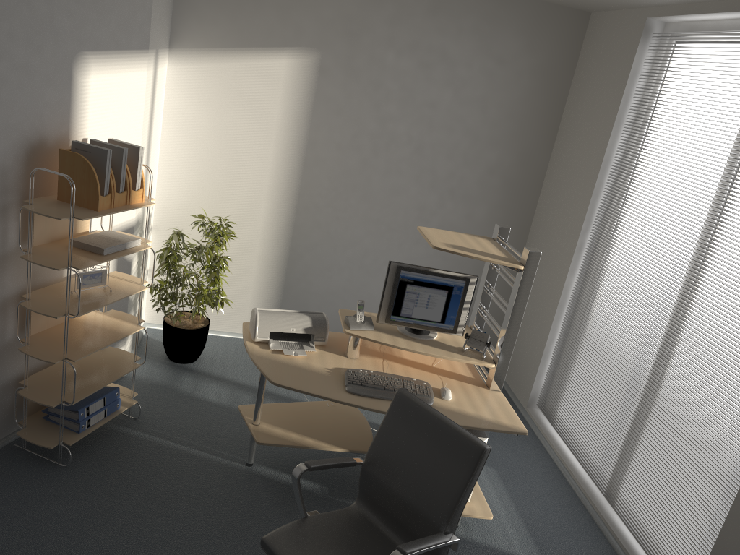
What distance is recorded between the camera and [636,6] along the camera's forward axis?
13.7 feet

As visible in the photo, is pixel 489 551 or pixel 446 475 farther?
pixel 489 551

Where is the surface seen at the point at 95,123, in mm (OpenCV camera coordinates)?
(-1497, -838, 3498)

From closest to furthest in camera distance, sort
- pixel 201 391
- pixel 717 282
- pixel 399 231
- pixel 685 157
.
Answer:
1. pixel 717 282
2. pixel 685 157
3. pixel 201 391
4. pixel 399 231

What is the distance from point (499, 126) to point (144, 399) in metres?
3.28

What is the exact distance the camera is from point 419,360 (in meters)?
3.80

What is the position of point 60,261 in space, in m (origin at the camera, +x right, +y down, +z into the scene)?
(-1.50, -0.08, 3.11)

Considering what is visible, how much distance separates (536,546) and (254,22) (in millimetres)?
3838

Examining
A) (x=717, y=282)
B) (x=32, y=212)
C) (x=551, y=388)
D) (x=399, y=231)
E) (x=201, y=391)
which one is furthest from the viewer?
(x=399, y=231)

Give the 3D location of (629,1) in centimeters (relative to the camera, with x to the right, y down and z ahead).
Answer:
(164, -174, 405)

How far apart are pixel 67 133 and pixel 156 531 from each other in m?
2.06

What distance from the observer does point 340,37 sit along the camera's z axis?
15.2ft

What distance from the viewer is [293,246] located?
5.11 metres

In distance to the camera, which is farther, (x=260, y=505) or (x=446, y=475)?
(x=260, y=505)

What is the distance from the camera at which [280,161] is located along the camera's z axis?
4.86 metres

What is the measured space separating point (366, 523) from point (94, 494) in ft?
4.90

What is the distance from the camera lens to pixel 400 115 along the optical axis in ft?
16.0

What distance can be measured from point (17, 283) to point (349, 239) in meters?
2.51

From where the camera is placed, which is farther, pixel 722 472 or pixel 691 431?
pixel 691 431

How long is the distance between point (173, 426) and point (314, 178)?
211 cm

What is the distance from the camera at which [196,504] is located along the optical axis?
334 cm

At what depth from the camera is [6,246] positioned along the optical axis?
10.3ft

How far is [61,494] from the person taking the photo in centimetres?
322
